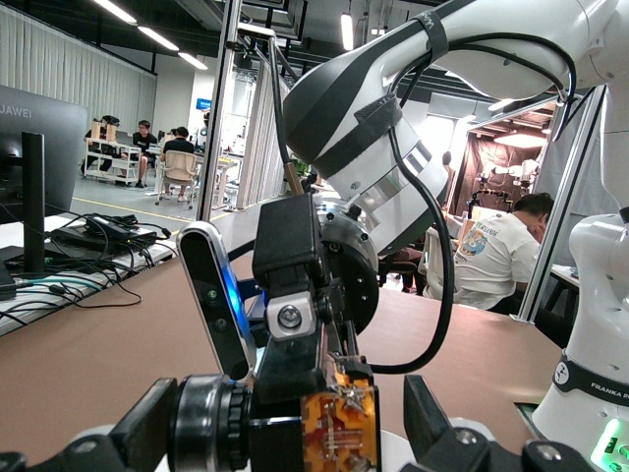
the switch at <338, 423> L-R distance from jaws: right 1.8 cm
